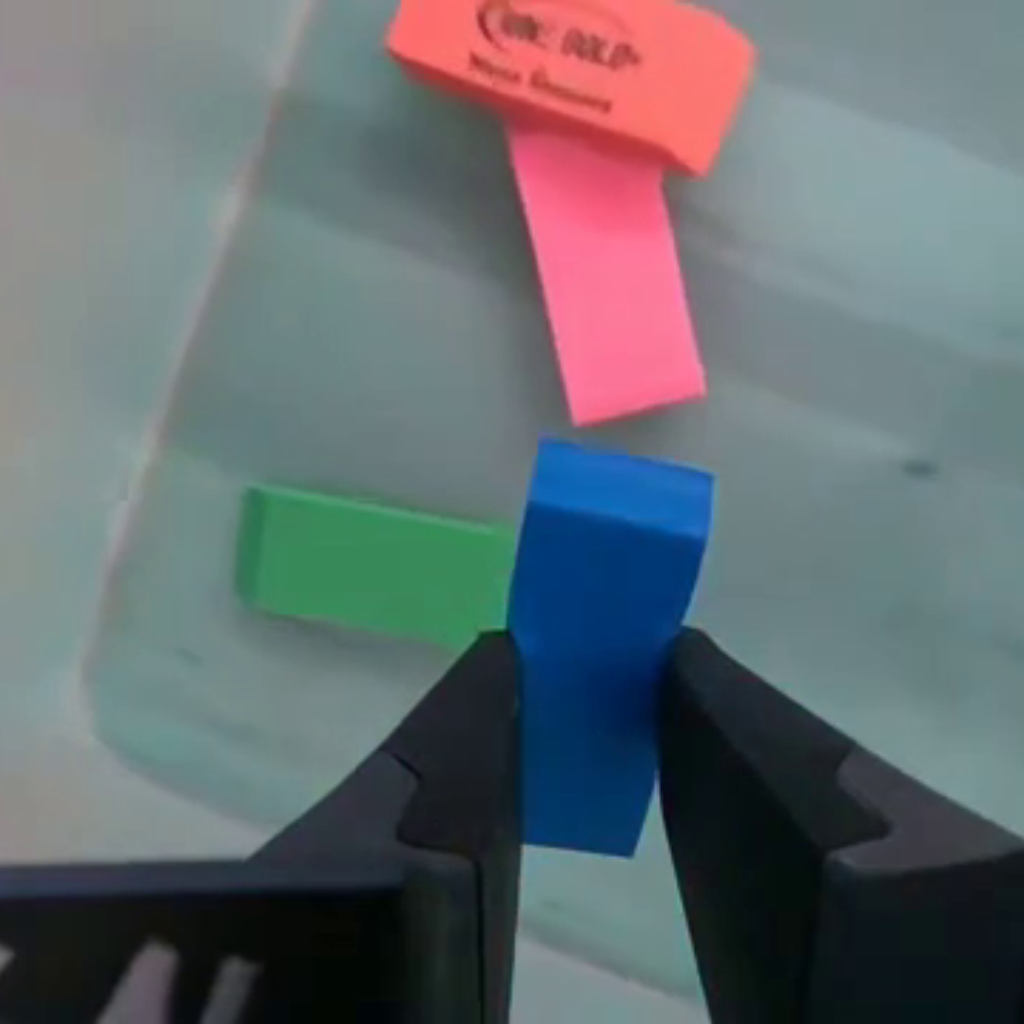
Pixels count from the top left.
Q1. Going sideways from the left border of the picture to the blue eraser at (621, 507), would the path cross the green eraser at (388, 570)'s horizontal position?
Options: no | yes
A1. yes

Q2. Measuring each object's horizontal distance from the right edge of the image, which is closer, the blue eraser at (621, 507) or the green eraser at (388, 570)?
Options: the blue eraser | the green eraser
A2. the blue eraser

